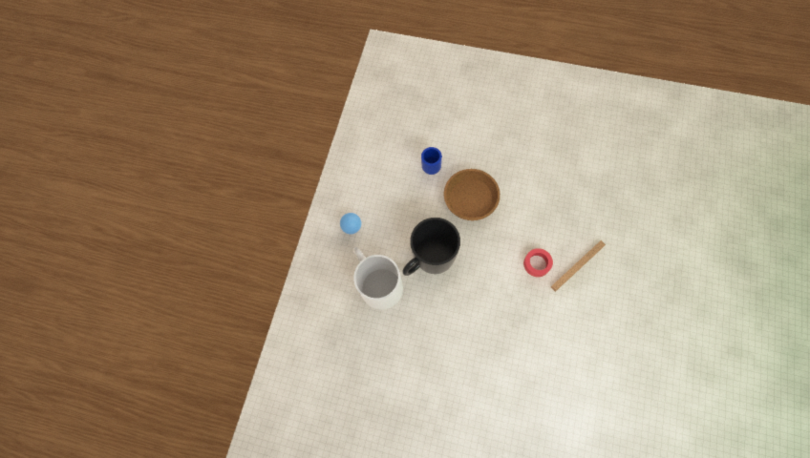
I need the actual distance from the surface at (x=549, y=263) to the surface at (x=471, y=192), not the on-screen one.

around 0.196 m

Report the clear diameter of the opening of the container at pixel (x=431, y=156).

around 0.031 m

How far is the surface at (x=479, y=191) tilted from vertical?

around 90°

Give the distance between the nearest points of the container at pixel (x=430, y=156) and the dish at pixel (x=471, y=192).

around 0.031 m

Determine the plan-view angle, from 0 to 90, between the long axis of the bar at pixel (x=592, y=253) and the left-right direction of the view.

around 41°

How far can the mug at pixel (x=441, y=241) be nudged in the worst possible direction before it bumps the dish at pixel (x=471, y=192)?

around 0.038 m

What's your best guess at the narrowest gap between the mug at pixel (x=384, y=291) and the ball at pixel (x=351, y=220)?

around 0.044 m

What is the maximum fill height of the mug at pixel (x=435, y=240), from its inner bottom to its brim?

around 0.076 m

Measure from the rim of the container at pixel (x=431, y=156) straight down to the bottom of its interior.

around 0.032 m

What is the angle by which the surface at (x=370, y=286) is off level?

around 0°

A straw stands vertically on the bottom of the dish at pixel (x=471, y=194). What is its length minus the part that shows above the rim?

around 0.018 m

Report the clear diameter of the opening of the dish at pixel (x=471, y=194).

around 0.095 m

